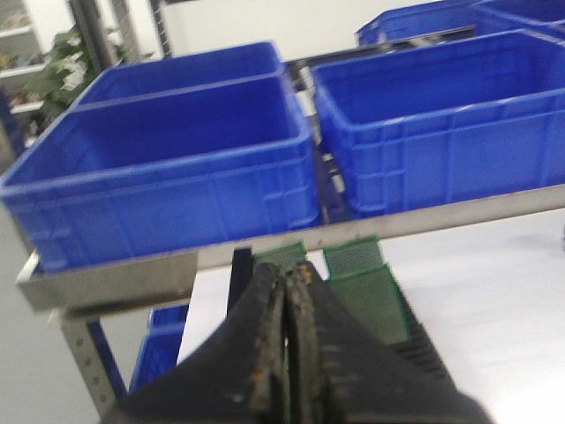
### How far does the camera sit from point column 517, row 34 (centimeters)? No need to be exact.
82 centimeters

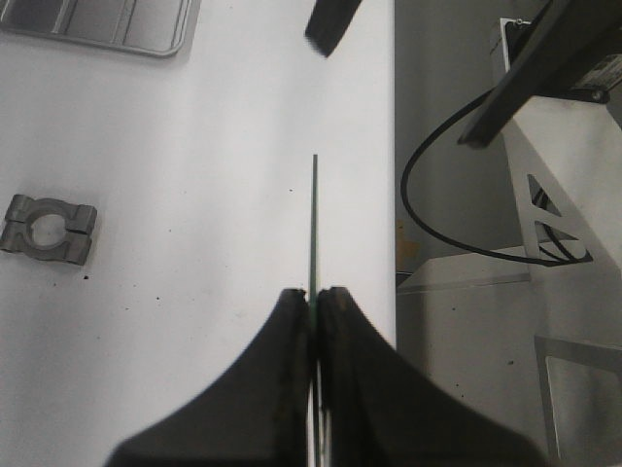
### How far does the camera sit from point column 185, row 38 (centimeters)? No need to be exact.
40 centimeters

